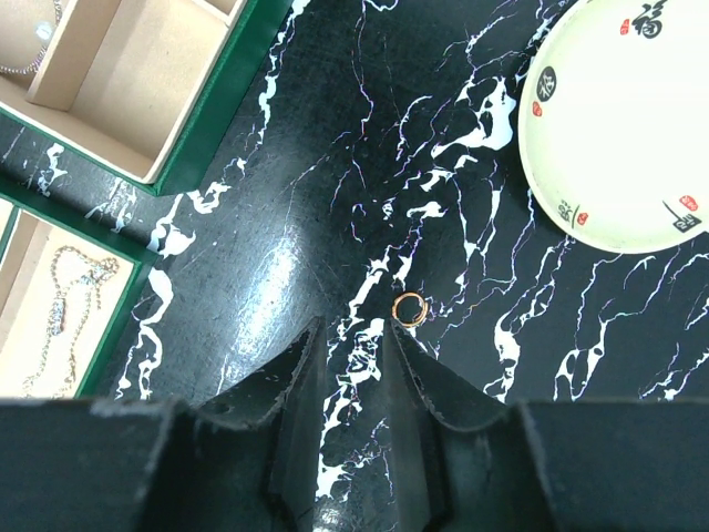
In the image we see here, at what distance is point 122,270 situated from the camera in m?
0.250

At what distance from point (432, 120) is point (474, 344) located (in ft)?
0.465

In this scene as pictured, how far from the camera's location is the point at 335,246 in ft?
0.856

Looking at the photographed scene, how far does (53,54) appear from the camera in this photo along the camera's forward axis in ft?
0.643

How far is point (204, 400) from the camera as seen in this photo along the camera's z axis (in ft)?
0.908

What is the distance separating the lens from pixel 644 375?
29.5cm

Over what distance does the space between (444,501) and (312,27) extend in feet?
0.792

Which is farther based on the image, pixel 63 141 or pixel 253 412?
pixel 63 141

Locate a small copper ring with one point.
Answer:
[411,309]

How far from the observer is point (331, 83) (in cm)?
24.0

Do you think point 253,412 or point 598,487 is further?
point 253,412

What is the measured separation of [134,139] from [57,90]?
3.9 cm

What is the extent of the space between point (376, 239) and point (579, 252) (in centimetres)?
13.0

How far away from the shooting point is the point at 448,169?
25.5 centimetres

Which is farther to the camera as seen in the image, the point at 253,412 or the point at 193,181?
the point at 193,181

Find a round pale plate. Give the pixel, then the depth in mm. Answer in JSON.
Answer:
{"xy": [632, 122], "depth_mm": 252}

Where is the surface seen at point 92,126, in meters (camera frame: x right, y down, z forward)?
(-0.143, -0.077, 0.231)

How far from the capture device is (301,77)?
0.238 meters

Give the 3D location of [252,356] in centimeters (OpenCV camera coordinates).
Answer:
(-6.7, 5.4, 27.3)

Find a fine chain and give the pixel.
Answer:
(57,320)
